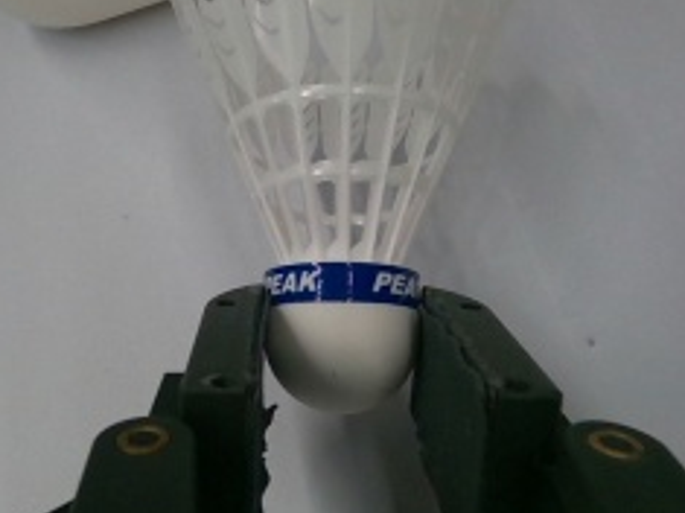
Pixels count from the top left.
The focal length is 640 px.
- What's the extra depth of the shuttlecock near (342,161) beyond the spot at pixel (94,482) (centimetres)? Use a full sentence.
- The shuttlecock near (342,161) is more remote from the camera than the spot at pixel (94,482) by 2.6cm.
- What's the extra depth of the spot at pixel (584,214) beyond the spot at pixel (400,167) (centimetres)? Use a full sentence.
- The spot at pixel (584,214) is more remote from the camera than the spot at pixel (400,167) by 4.7cm.
- how far away is the shuttlecock near (342,161) from the spot at pixel (51,246)
(Unit: centimetres) Use a full sentence.
- As the crow flies, the spot at pixel (51,246) to the shuttlecock near (342,161) is 9.4cm.
- How far away from the viewer does the spot at pixel (51,246) sit (centimetres)? Use a full sentence.
- The spot at pixel (51,246) lies at roughly 14.6cm from the camera.
- Under 30cm from the camera, the spot at pixel (496,141)? Answer yes or no.
- yes
